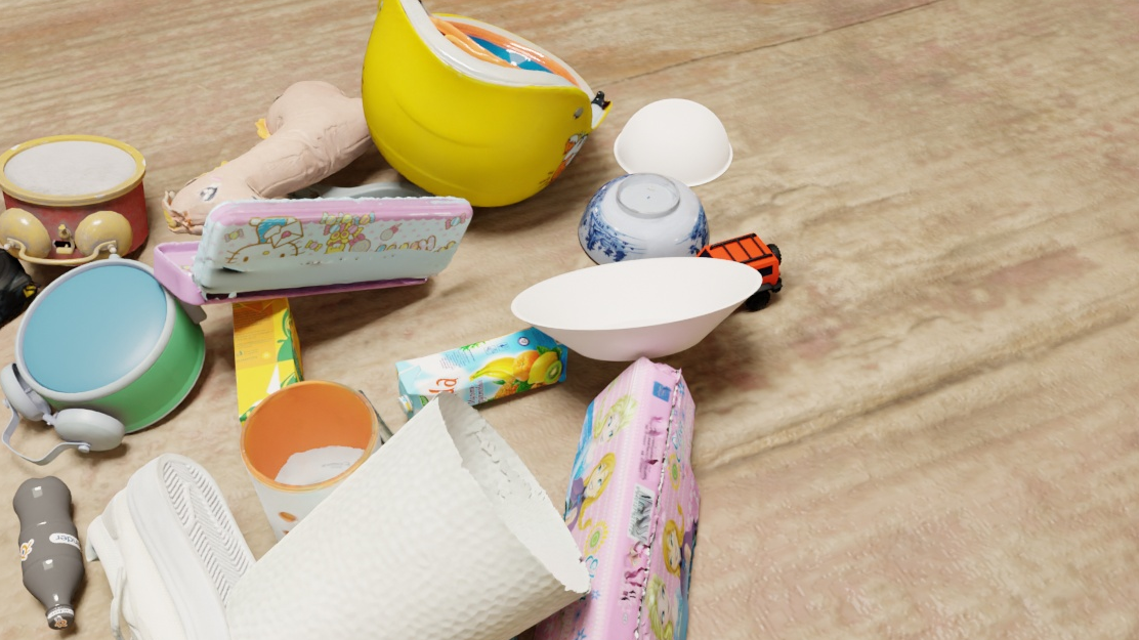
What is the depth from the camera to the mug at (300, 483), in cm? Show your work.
Opposite edges: (257, 496), (365, 396)
Actual size across the view ≈ 9.4 cm
Apparent size = √((365 - 257)² + (496 - 396)²) = 147 px
Focal length ≈ 940 px
Depth = focal length × actual size / apparent size = 940 × 9.4 / 147 = 60.1 cm
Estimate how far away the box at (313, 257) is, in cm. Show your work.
Opposite edges: (153, 257), (465, 231)
Actual size across the view ≈ 23.2 cm
Apparent size = √((465 - 153)² + (257 - 231)²) = 313 px
Depth = focal length × actual size / apparent size = 940 × 23.2 / 313 = 69.7 cm
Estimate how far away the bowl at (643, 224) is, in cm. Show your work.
Opposite edges: (578, 227), (707, 227)
Actual size across the view ≈ 11.0 cm
Apparent size = 707 - 578 = 129 px
Depth = focal length × actual size / apparent size = 940 × 11.0 / 129 = 80.2 cm
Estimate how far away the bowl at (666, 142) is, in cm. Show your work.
Opposite edges: (613, 146), (732, 146)
Actual size across the view ≈ 11.0 cm
Apparent size = 732 - 613 = 119 px
Depth = focal length × actual size / apparent size = 940 × 11.0 / 119 = 86.9 cm
